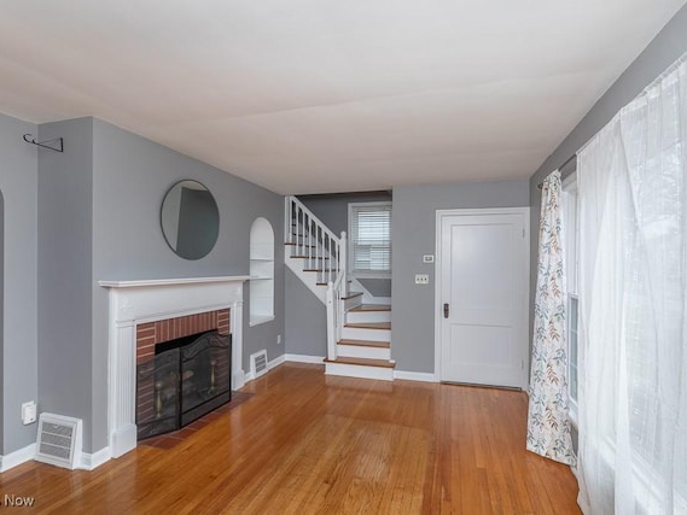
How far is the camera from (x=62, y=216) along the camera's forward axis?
8.29 feet

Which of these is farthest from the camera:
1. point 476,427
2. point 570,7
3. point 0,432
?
point 476,427

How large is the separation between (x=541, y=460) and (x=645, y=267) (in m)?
1.87

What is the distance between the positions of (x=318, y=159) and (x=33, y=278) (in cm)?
241

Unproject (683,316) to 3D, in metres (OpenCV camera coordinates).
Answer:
(1.12, 0.19, 1.10)

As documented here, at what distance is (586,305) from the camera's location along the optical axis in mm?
1952

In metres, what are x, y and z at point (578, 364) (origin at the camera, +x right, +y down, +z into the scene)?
(1.42, 0.65, 2.02)

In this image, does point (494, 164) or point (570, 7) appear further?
point (494, 164)

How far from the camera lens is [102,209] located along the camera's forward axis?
8.24 ft

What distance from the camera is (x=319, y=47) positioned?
1582 millimetres

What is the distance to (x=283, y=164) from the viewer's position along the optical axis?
3501 mm

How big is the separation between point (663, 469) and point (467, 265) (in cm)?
306

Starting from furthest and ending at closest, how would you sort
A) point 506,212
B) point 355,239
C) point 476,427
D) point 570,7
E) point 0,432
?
point 355,239, point 506,212, point 476,427, point 0,432, point 570,7

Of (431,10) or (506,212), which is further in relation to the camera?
(506,212)

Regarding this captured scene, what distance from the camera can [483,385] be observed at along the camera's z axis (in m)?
4.06

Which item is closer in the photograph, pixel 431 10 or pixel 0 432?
pixel 431 10

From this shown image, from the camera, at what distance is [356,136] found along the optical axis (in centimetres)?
269

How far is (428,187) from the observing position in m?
4.27

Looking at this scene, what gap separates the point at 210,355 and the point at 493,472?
2.65m

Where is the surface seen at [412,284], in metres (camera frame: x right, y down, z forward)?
(0.88, 0.34, 4.33)

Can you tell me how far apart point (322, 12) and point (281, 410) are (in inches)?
126

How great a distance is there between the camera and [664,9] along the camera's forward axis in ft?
4.19

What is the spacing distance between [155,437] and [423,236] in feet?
11.1
